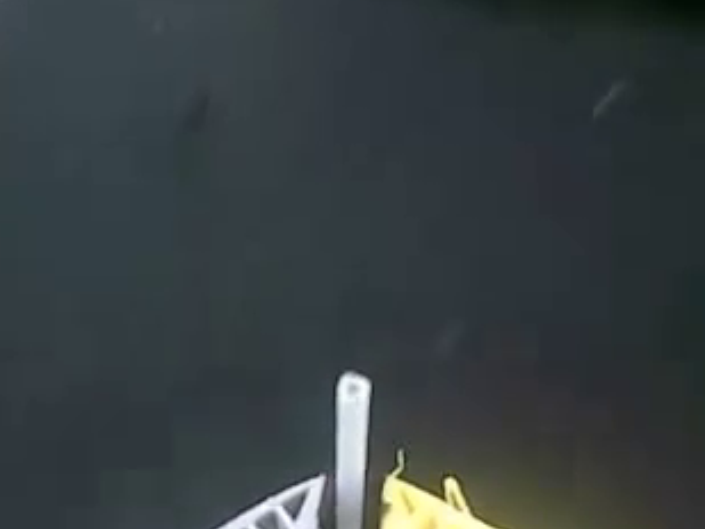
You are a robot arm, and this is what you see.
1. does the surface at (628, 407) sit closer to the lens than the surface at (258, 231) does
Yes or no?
yes
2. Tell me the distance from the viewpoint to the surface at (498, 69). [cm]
53.7
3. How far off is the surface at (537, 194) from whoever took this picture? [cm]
48.3
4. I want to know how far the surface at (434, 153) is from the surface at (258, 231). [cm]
9.4
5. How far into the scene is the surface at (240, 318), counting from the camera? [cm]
47.2
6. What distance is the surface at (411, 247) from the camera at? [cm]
47.9
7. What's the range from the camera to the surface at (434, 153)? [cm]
51.0
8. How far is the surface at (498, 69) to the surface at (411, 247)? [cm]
12.0
